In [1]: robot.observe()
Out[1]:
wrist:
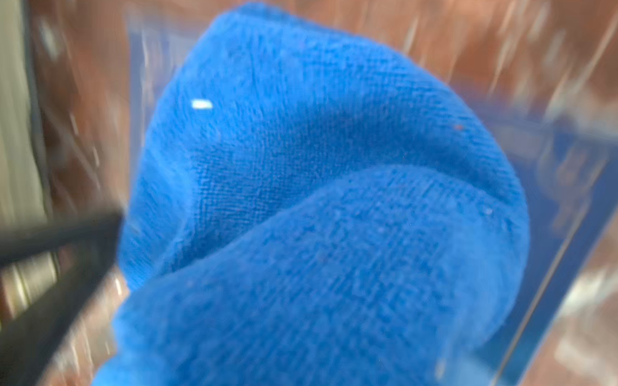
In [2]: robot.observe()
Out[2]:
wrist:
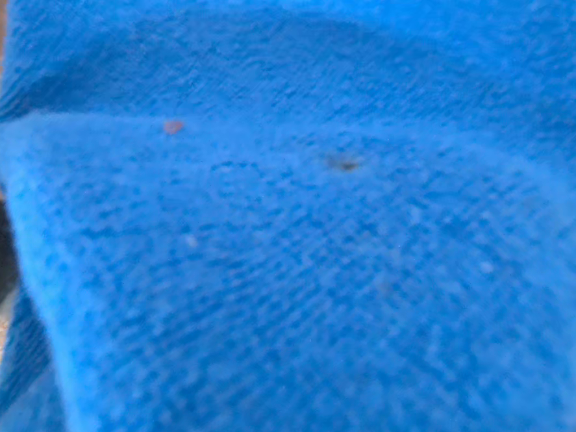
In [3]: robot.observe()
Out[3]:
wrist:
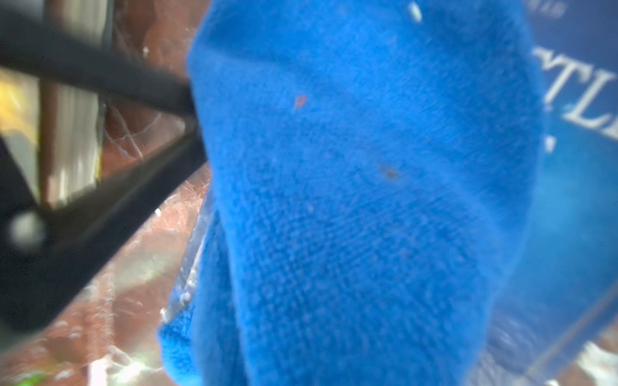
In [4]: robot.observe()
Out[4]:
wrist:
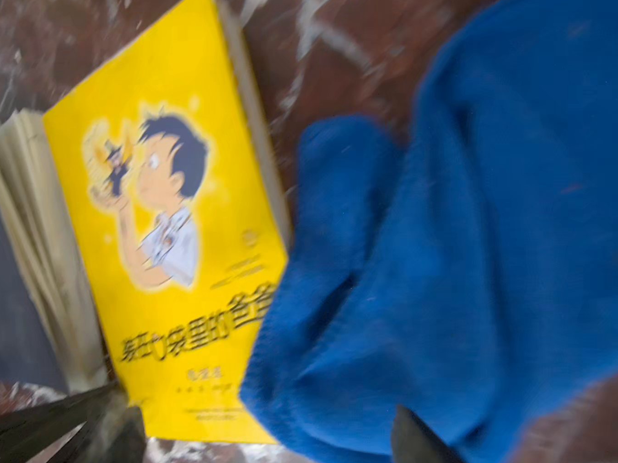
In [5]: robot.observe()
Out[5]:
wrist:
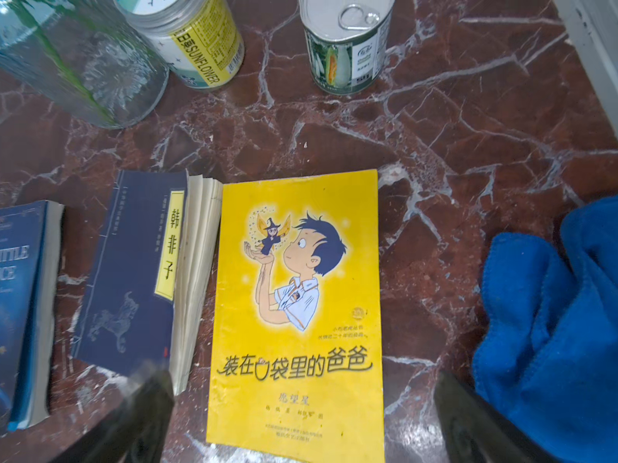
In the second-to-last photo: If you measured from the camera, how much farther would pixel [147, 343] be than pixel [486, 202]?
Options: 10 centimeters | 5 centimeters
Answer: 5 centimeters
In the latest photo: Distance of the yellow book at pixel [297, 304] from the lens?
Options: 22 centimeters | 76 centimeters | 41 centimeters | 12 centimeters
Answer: 22 centimeters
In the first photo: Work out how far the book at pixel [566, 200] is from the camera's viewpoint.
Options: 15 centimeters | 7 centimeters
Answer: 7 centimeters
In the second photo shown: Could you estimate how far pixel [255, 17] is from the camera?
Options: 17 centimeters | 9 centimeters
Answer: 9 centimeters
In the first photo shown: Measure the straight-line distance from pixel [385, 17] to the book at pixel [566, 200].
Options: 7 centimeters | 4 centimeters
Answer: 7 centimeters
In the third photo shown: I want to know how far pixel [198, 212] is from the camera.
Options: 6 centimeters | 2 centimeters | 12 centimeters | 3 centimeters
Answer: 12 centimeters
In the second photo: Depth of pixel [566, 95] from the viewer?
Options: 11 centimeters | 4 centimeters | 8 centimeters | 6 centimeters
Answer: 8 centimeters
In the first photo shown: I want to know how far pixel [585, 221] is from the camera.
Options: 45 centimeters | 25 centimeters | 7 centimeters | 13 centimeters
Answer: 7 centimeters
